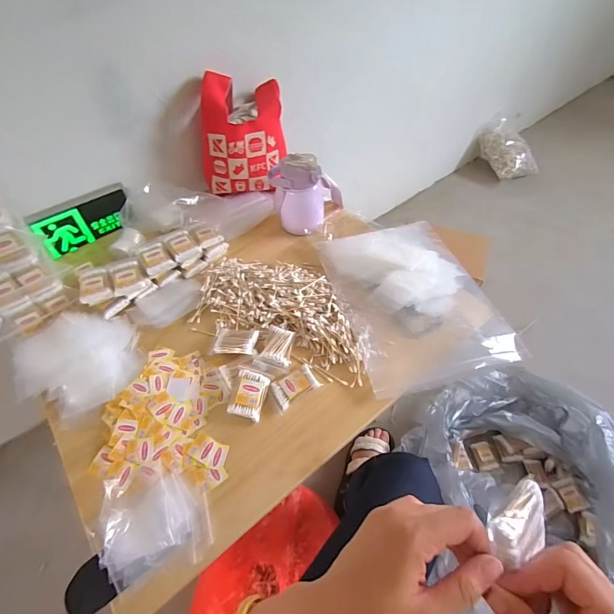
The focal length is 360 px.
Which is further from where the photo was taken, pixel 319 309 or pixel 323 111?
pixel 323 111

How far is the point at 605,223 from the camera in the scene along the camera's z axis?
4.422 feet

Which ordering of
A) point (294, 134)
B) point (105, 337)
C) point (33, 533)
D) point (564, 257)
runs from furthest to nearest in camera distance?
1. point (294, 134)
2. point (564, 257)
3. point (33, 533)
4. point (105, 337)

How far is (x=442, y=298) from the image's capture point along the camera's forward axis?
28.63 inches

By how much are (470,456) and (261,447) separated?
72.2cm

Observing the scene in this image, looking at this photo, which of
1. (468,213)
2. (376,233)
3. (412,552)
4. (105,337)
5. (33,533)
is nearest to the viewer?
(412,552)

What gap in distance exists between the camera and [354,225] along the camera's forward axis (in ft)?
2.97

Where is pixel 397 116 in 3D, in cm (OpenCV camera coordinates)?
(45.0, -95.0, 180.7)

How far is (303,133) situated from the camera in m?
1.87

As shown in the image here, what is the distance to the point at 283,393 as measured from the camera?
0.61 meters

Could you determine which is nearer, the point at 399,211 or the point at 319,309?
the point at 319,309

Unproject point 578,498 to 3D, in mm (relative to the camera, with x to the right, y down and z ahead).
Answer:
(683, 481, 911)

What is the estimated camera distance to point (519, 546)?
25.4 centimetres

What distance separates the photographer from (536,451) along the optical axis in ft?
3.18

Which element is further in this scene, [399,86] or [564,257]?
[399,86]

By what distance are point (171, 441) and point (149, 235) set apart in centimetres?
50.3

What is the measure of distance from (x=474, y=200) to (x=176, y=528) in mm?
1741

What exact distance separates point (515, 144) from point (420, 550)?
81.50 inches

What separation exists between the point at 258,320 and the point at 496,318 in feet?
1.49

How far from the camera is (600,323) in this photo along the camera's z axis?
1233 millimetres

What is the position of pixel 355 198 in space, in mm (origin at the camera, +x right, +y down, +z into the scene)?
(265, -599, 1992)

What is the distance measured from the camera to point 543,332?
1284mm

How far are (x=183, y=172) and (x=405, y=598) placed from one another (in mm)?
923
